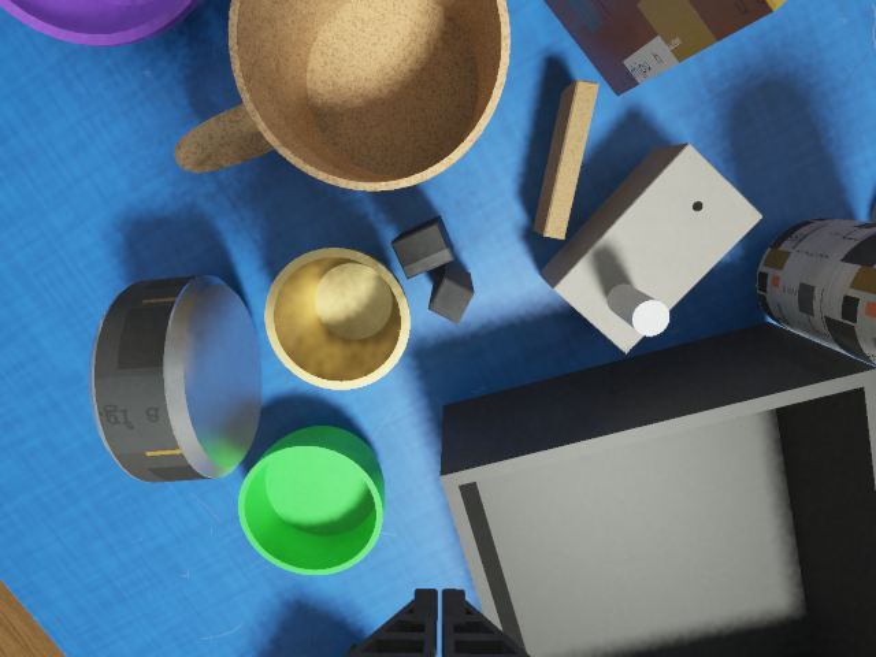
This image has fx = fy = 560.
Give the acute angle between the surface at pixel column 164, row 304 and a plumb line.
32 degrees.
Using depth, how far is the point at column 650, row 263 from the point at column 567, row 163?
52 mm.
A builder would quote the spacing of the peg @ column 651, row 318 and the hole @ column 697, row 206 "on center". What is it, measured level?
45 mm.
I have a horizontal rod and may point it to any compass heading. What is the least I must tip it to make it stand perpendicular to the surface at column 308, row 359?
8 degrees.
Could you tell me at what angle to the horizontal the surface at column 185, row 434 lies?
46 degrees.
